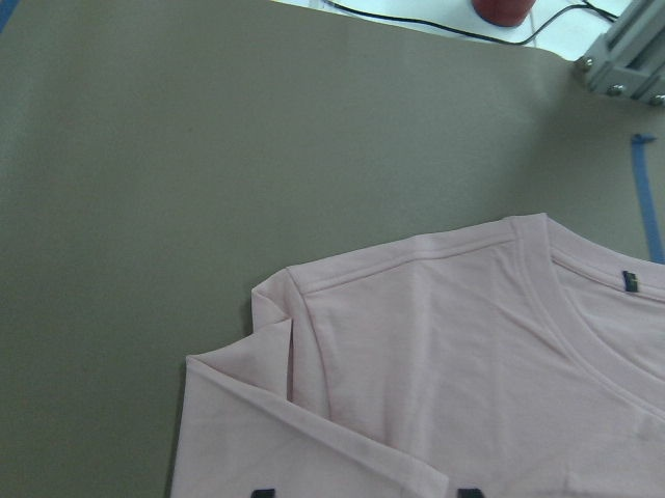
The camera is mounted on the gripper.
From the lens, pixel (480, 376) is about 23.0 centimetres away.
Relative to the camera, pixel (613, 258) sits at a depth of 27.3 centimetres.
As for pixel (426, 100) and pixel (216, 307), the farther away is pixel (426, 100).
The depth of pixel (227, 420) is 20.3 centimetres.
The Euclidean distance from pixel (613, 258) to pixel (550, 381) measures 8.8 centimetres.
